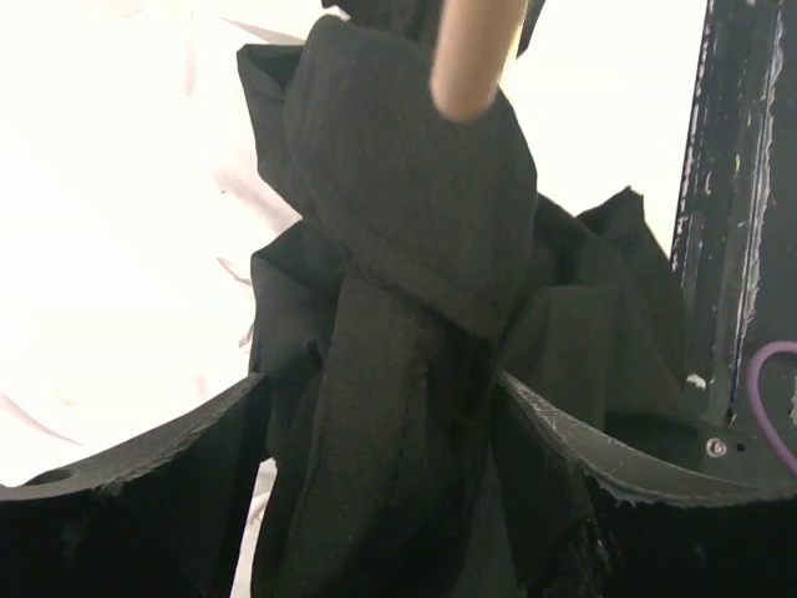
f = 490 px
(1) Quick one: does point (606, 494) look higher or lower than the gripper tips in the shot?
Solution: lower
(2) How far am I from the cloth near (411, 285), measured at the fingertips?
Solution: 5.9 centimeters
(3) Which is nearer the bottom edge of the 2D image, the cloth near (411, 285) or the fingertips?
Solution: the fingertips
